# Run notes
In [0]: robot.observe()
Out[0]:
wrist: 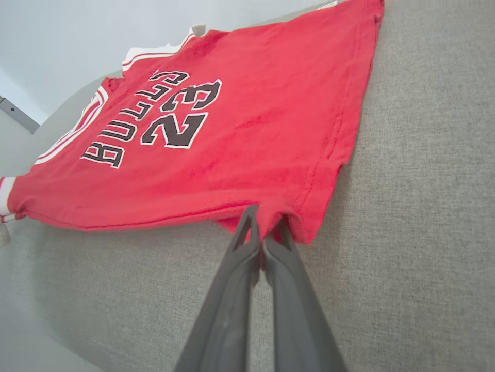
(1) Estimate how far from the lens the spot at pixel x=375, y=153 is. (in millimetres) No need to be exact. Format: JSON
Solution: {"estimate_mm": 158}
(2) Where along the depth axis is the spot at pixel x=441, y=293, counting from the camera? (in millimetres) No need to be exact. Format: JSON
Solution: {"estimate_mm": 106}
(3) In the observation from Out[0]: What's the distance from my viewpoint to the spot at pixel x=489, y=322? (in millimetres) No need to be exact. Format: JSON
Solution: {"estimate_mm": 93}
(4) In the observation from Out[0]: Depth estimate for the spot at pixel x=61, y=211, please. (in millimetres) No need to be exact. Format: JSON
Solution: {"estimate_mm": 250}
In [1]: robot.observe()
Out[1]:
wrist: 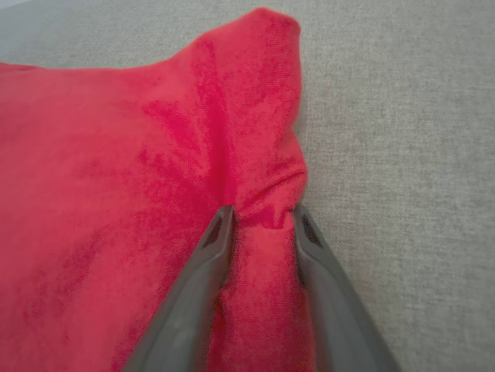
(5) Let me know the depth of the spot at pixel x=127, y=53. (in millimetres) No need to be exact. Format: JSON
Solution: {"estimate_mm": 180}
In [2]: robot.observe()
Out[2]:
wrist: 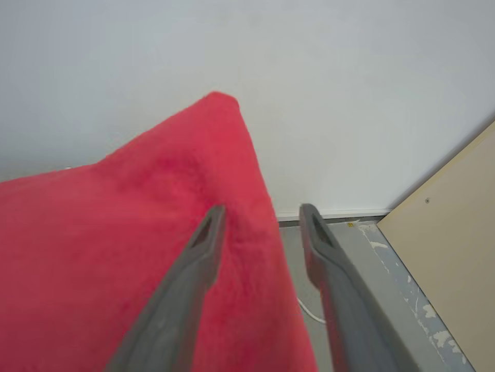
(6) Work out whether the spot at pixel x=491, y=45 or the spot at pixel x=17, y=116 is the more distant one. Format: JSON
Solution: {"estimate": "spot at pixel x=491, y=45"}
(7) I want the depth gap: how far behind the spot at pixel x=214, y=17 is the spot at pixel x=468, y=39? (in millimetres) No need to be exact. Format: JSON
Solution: {"estimate_mm": 65}
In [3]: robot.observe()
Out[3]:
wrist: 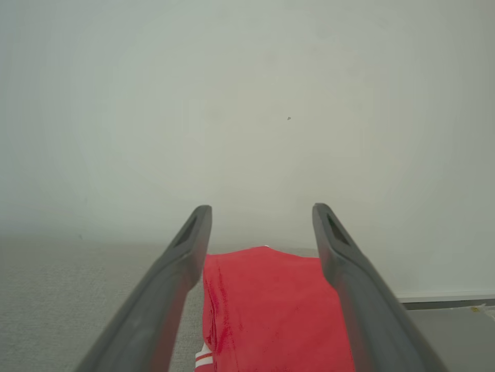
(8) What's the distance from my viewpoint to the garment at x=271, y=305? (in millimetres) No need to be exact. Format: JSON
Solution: {"estimate_mm": 257}
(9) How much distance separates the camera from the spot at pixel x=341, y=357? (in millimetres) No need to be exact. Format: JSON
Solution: {"estimate_mm": 221}
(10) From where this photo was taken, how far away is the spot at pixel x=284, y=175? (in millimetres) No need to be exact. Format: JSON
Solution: {"estimate_mm": 512}
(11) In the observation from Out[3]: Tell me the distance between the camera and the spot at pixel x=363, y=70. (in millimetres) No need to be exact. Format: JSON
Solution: {"estimate_mm": 447}
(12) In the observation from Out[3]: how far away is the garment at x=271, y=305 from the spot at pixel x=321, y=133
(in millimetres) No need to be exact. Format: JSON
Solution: {"estimate_mm": 345}
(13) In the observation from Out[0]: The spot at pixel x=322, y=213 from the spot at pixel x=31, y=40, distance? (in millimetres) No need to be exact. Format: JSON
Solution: {"estimate_mm": 1089}
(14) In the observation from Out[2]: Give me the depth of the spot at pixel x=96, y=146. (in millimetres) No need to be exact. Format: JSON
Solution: {"estimate_mm": 395}
